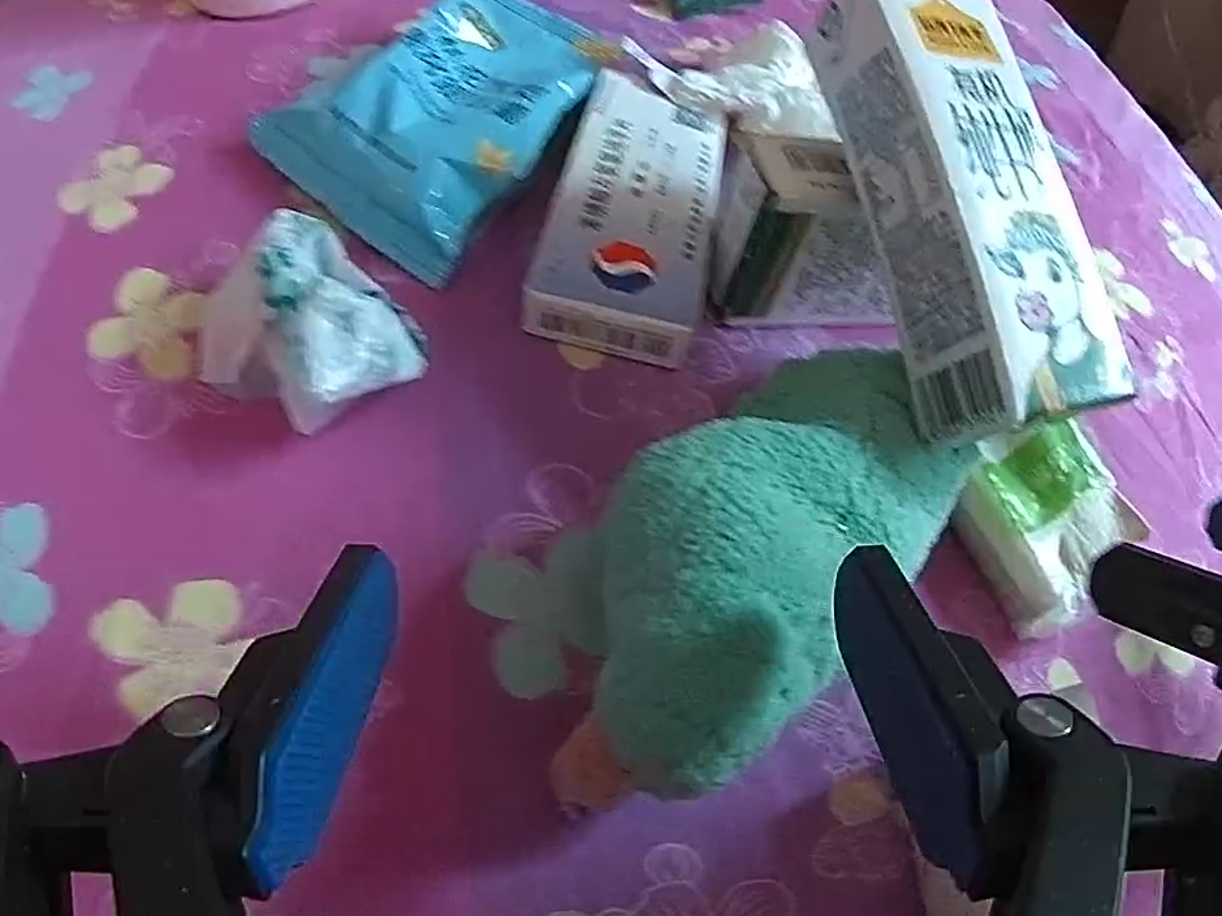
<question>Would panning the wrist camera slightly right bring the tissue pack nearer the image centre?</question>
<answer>yes</answer>
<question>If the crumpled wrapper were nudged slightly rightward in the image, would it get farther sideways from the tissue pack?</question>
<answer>no</answer>
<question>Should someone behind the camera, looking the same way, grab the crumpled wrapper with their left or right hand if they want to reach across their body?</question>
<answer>right</answer>
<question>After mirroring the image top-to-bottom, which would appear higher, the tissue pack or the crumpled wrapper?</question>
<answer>the tissue pack</answer>
